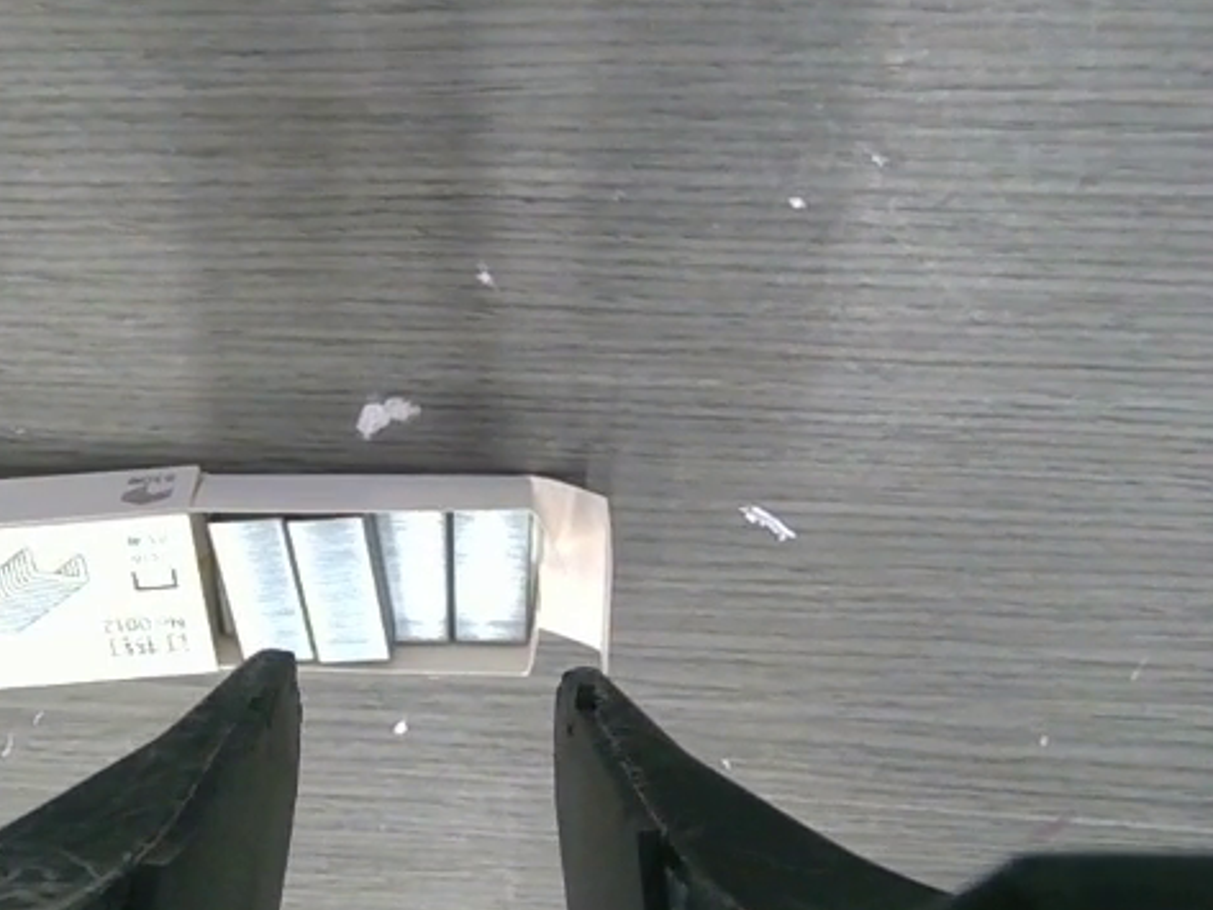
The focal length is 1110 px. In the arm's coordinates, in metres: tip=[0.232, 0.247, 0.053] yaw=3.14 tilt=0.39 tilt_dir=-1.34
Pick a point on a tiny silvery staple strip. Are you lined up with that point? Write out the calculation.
Tiny silvery staple strip: at (337, 557)
Going straight down, the gripper lands at: (444, 573)
Error right in the picture: about -0.016 m
Error up in the picture: about 0.004 m
Picture right, in the arm's axes = (cos(yaw), sin(yaw)) = (cos(3.14), sin(3.14)) = (-1.000, 0.002)
Picture up, in the arm's axes = (-sin(yaw), cos(yaw)) = (-0.002, -1.000)
Move = error right * picture right + error up * picture up = -0.016 * (-1.000, 0.002) + 0.004 * (-0.002, -1.000) = (0.016, -0.004) m
Target = tip + move = (0.232, 0.247) + (0.016, -0.004) = (0.248, 0.243) m
Length of the move = sqrt(0.016^2 + (-0.004)^2) = 0.016 m
Lined up (within 0.02 m)? 0.016 < 0.02, so yes
